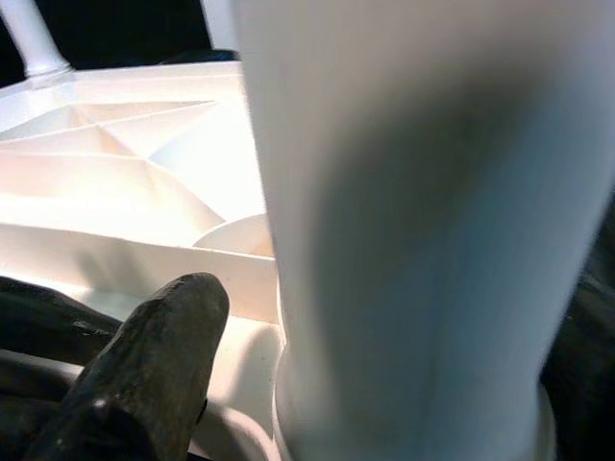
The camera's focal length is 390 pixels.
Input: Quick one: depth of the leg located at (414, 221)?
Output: I'd estimate 0.05 m.
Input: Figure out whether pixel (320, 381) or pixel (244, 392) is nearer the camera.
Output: That's pixel (320, 381).
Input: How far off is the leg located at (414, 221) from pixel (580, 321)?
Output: Best guess: 0.04 m.
